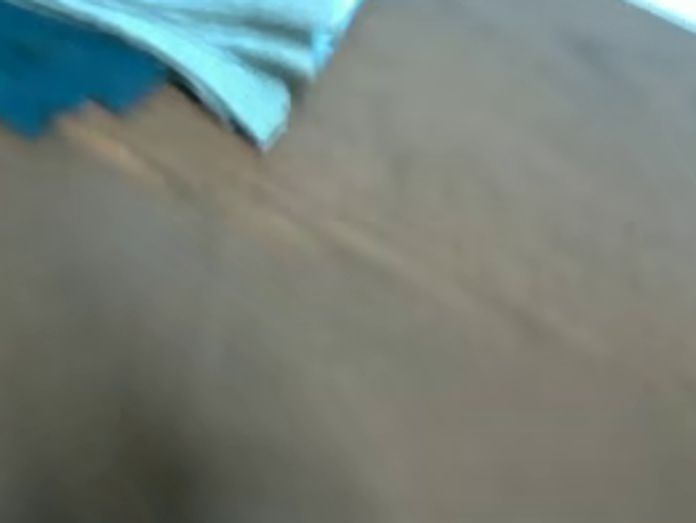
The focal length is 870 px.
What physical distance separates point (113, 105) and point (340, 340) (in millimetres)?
134

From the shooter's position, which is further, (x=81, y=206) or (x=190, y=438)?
(x=81, y=206)

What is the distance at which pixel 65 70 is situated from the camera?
1.123 feet

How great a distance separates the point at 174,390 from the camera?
0.299m

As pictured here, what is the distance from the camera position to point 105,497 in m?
0.268

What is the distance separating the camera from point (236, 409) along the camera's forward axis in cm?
30.5

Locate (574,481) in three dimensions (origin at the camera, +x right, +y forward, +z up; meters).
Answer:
(0.086, 0.345, -0.084)

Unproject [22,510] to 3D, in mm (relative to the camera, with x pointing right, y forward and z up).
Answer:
(-96, 256, -73)

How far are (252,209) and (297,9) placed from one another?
0.278ft

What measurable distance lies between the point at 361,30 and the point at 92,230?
0.212 meters

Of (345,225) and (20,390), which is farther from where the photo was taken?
(345,225)

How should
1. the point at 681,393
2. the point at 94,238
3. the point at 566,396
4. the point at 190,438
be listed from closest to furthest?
1. the point at 190,438
2. the point at 94,238
3. the point at 566,396
4. the point at 681,393

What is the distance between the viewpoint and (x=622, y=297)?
16.60 inches

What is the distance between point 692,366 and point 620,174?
119 mm

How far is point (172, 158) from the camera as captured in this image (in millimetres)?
360

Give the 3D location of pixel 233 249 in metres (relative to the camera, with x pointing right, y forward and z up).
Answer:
(-0.046, 0.345, 0.005)

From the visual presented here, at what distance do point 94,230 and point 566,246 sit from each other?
0.227 meters

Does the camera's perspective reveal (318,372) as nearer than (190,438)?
No

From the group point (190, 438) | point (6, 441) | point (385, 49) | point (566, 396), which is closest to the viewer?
point (6, 441)

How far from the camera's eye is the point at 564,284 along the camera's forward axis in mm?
412

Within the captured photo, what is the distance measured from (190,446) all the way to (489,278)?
0.163 metres

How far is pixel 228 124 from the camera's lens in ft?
1.262

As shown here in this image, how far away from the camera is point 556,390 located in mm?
370
